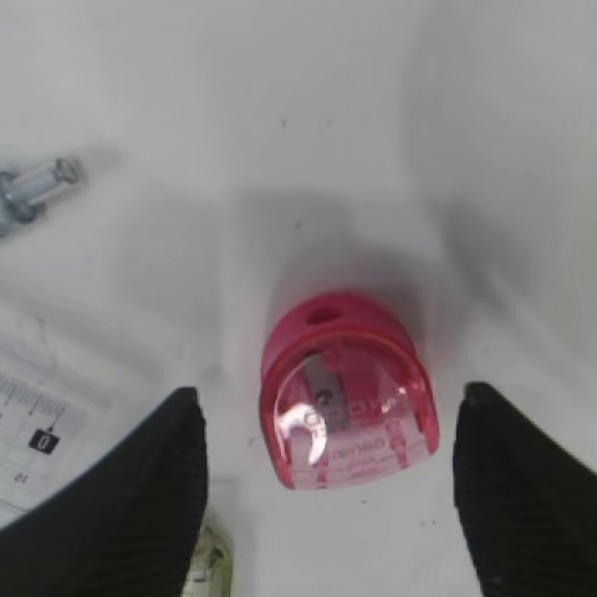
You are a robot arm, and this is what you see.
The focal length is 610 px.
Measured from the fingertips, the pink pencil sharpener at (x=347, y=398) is 0.5 centimetres away.
